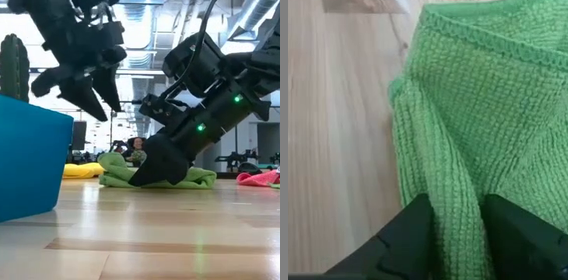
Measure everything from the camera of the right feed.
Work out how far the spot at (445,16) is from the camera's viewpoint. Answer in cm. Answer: approximately 9.9 centimeters
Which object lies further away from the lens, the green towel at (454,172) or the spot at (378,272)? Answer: the green towel at (454,172)
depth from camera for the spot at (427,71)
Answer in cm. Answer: approximately 10.7 centimeters
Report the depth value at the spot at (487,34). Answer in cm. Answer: approximately 10.2 centimeters
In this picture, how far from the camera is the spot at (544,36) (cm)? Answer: approximately 12.4 centimeters
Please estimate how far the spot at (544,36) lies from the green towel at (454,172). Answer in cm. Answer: approximately 6.7 centimeters
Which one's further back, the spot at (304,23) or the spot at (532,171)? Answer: the spot at (304,23)
